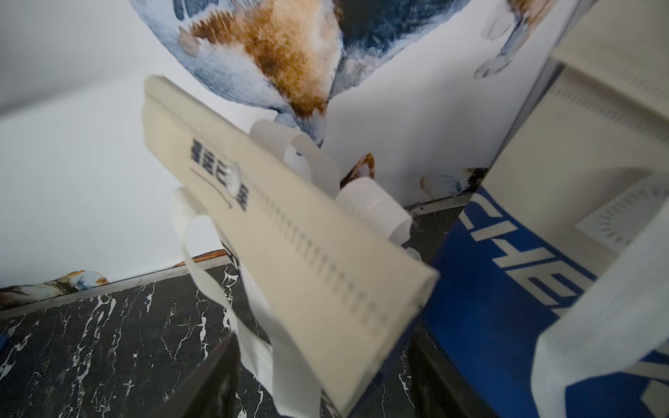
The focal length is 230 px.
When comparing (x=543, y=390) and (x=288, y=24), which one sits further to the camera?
(x=288, y=24)

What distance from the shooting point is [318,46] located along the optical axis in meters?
0.189

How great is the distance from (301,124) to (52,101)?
202 mm

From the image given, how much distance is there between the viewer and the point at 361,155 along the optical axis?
0.916ft

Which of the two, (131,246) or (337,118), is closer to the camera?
(337,118)

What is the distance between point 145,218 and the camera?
0.992 ft

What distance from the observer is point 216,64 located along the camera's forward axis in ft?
0.615

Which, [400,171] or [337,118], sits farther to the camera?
[400,171]

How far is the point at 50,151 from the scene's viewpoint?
219 mm

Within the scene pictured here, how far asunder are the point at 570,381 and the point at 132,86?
343 millimetres

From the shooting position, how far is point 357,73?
0.684 feet

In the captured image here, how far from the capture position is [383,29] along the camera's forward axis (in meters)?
0.187

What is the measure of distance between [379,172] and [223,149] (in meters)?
0.260

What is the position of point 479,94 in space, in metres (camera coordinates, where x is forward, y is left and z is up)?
(0.242, -0.161, 0.114)

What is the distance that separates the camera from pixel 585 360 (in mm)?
113

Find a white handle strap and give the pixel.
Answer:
(253, 347)

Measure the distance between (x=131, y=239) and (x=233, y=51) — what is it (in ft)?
0.952

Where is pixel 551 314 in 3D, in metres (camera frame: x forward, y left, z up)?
(0.127, -0.123, -0.052)
